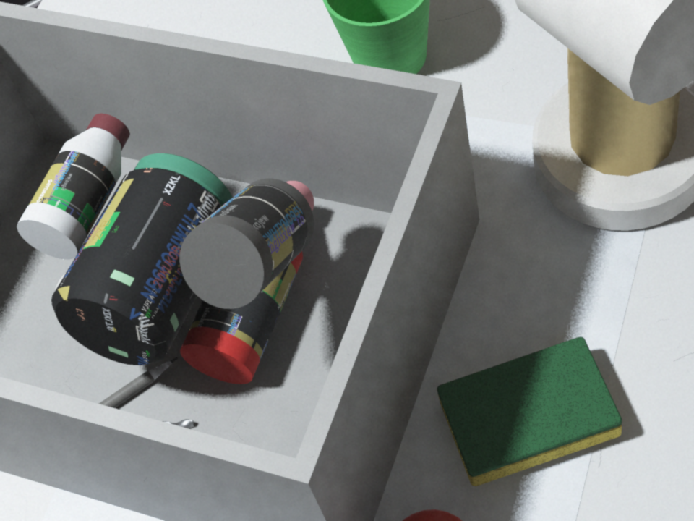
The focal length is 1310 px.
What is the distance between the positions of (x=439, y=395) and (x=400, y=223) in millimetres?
155

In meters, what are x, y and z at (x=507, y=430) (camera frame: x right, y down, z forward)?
(0.111, 0.117, 0.904)

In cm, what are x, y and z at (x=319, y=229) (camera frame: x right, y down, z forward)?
(-2.2, -2.5, 104.3)

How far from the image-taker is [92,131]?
95.4 cm

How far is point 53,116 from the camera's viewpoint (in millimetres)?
1095

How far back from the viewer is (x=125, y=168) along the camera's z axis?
110.7cm

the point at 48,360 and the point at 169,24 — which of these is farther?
the point at 169,24

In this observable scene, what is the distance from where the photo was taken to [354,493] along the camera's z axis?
848 mm

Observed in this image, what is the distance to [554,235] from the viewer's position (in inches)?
39.72

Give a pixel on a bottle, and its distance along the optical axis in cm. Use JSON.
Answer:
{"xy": [248, 242], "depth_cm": 84.1}

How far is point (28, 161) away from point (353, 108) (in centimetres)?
33.3

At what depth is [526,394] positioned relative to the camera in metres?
0.916

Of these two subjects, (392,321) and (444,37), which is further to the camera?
(444,37)

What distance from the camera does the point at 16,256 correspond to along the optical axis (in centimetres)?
107.6

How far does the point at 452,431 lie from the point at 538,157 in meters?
0.234

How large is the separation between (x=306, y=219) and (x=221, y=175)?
191 millimetres

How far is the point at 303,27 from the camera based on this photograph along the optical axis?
1163mm
